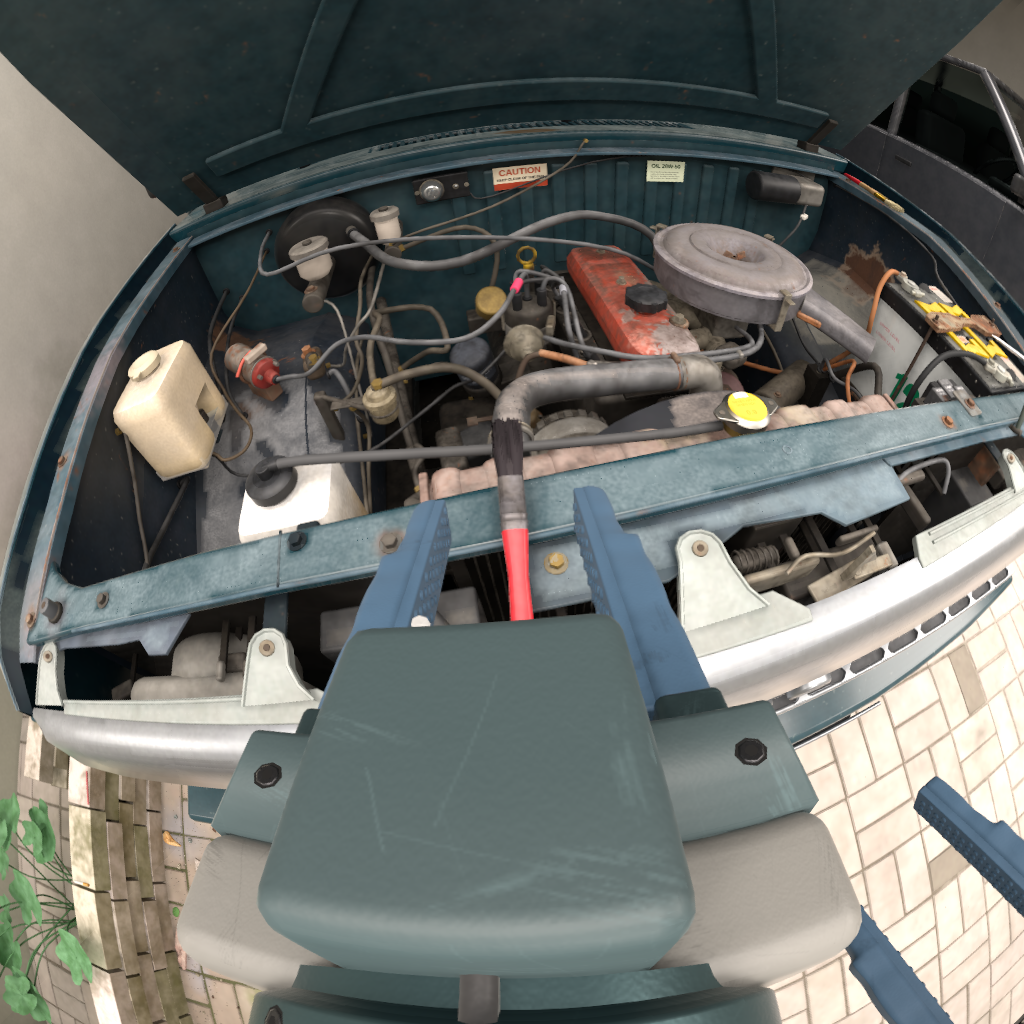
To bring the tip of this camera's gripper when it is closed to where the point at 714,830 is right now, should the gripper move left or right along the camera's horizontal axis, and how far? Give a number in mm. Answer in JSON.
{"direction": "right", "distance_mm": 24}

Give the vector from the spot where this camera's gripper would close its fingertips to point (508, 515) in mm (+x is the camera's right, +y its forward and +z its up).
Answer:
(-2, 136, -1)

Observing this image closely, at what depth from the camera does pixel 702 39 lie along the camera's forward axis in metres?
0.462

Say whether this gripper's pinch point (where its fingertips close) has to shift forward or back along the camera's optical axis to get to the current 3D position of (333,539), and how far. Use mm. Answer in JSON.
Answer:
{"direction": "forward", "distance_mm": 154}

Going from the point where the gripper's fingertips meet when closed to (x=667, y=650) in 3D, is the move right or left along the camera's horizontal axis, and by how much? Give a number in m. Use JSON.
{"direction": "right", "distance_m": 0.031}

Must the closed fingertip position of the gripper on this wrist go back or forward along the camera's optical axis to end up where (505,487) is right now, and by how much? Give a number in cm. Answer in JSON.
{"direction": "forward", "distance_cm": 14.3}

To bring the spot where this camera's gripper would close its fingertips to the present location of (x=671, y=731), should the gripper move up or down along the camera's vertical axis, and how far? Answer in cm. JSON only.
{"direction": "down", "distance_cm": 2.9}

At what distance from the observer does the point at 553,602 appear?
0.987 feet

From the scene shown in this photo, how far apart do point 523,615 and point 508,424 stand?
134 mm

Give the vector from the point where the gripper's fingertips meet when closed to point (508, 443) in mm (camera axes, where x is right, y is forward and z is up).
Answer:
(-2, 154, 48)

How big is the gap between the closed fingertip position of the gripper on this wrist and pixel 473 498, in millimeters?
168

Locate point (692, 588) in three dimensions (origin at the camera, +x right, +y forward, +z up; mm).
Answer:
(121, 297, -51)

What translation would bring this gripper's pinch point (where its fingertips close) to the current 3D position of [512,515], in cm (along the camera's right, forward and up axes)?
(0.1, 13.6, -0.1)

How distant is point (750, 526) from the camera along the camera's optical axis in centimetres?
32.9

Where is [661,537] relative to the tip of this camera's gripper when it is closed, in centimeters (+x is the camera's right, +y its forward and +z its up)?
(10.6, 15.2, -1.7)

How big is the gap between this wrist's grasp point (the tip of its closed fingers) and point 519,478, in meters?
0.147

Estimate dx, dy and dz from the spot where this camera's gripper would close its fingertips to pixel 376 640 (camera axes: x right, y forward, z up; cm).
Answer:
(-1.4, -12.0, -1.3)

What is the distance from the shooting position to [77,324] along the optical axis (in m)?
1.651
